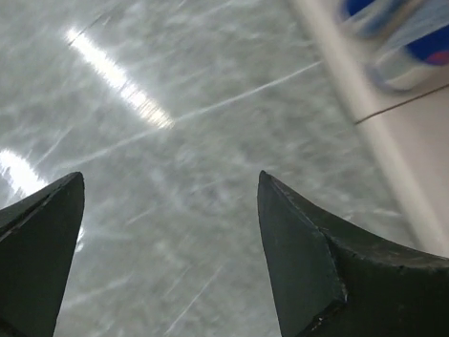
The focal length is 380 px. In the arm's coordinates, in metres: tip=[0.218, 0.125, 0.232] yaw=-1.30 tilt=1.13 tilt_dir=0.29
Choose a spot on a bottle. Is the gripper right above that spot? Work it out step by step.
Bottle: pixel (440, 31)
Spot straight below the gripper: (187, 213)
Gap right in the picture ≈ 0.188 m
Gap up in the picture ≈ 0.122 m
Picture right, in the arm's axes = (cos(yaw), sin(yaw)) = (cos(-1.30), sin(-1.30)) = (0.267, -0.964)
Picture up, in the arm's axes = (-sin(yaw), cos(yaw)) = (0.964, 0.267)
Move = gap right * picture right + gap up * picture up = 0.188 * (0.267, -0.964) + 0.122 * (0.964, 0.267) = (0.168, -0.149) m
Goal = tip + move = (0.218, 0.125) + (0.168, -0.149) = (0.386, -0.024) m
Distance to move = sqrt(0.168^2 + (-0.149)^2) = 0.225 m
Lined up (within 0.02 m)? 0.225 >= 0.02, so no
